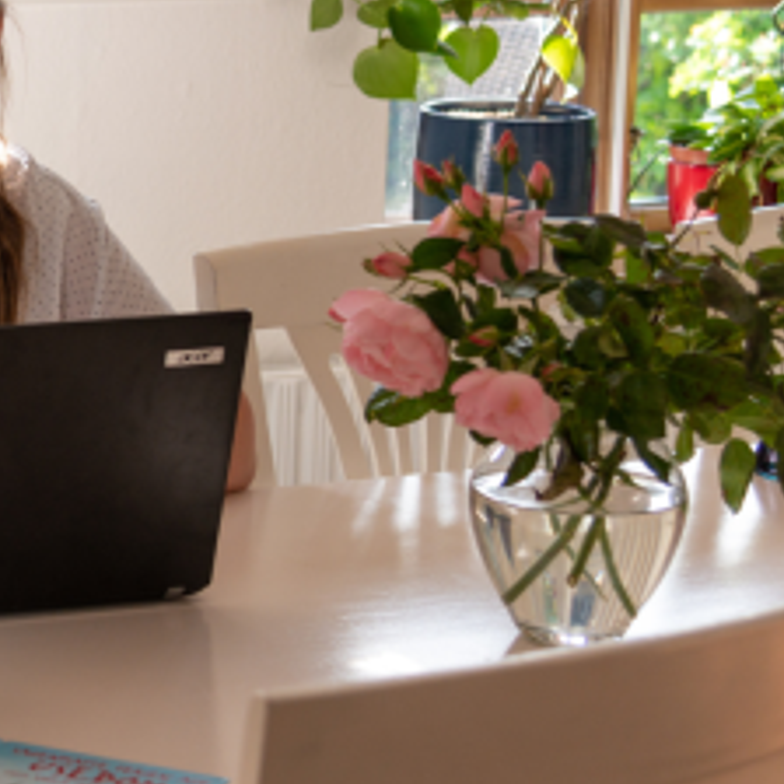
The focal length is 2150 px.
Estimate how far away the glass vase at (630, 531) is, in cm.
152.3
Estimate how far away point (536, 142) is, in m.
2.875
